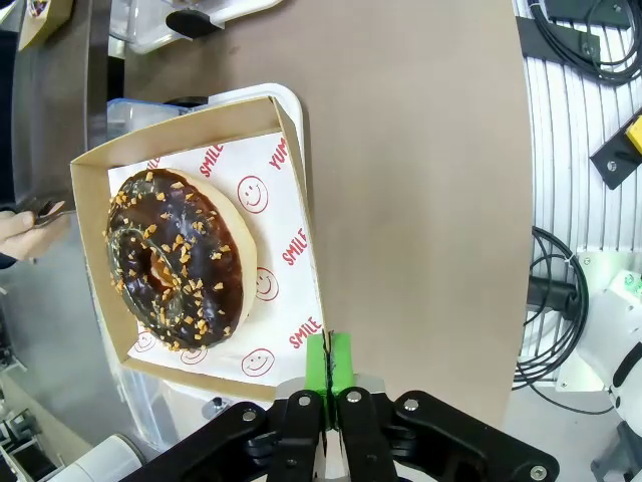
> How far off is the spot at pixel (378, 293) from whoever took this picture?
427 millimetres
> Need to know the nearer one: the spot at pixel (184, 30) or the spot at pixel (465, 36).
The spot at pixel (465, 36)
> Find which of the spot at pixel (235, 41) and the spot at pixel (380, 48) lies farther from the camera.
The spot at pixel (235, 41)
> How far away from the viewer does the spot at pixel (343, 233) sit?
430 millimetres
> I need the actual distance from the spot at pixel (184, 30) to the spot at pixel (378, 293), not the on-screen one.
439 millimetres
> Depth estimate for the spot at pixel (421, 182), please.
385 millimetres
